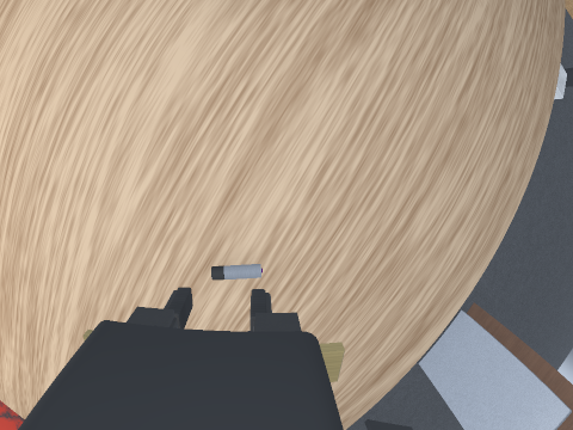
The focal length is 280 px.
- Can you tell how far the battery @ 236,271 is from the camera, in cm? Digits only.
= 27.0
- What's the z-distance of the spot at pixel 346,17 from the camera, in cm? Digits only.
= 24.1
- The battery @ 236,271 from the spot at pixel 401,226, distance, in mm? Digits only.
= 183
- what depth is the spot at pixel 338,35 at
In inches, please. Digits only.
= 9.6
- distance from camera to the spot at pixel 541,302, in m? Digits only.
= 1.653
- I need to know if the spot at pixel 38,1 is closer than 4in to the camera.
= no
